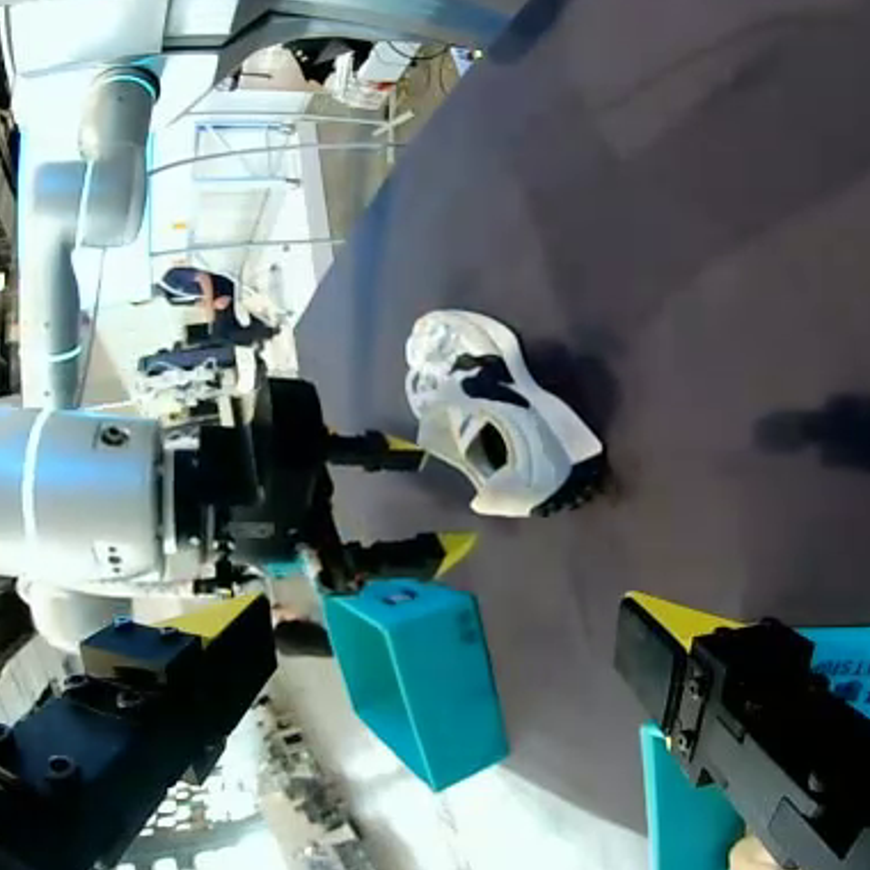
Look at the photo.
the shoe located at (530,459) distance from viewpoint = 40 cm
the shoe located at (530,459) span across = 12 cm
